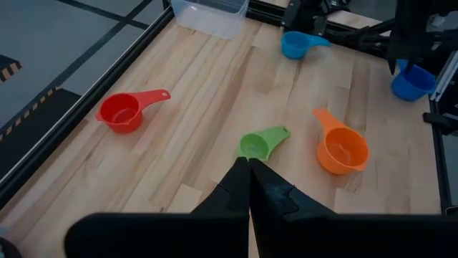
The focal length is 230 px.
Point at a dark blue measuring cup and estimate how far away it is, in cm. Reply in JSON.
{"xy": [412, 83], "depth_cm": 57.0}
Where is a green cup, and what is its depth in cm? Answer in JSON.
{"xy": [260, 142], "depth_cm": 45.4}
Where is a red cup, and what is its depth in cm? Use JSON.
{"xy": [119, 114], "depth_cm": 47.6}
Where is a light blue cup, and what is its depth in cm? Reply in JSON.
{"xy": [298, 41], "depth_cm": 61.4}
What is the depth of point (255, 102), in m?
0.534
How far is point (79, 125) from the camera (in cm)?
46.7
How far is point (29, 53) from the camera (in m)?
1.678
